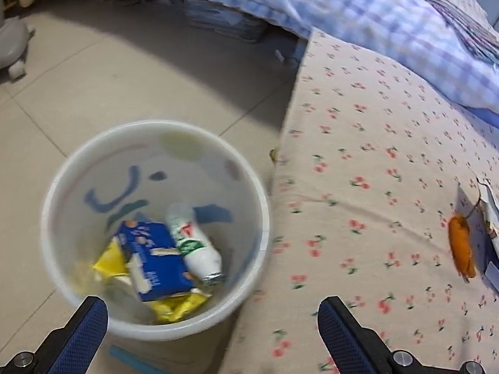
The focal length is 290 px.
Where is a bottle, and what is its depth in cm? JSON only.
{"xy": [193, 244], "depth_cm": 31.1}
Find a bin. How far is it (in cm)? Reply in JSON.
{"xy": [154, 233], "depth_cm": 31.5}
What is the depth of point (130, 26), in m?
0.786
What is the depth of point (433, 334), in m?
0.178
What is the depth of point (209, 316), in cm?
18.6
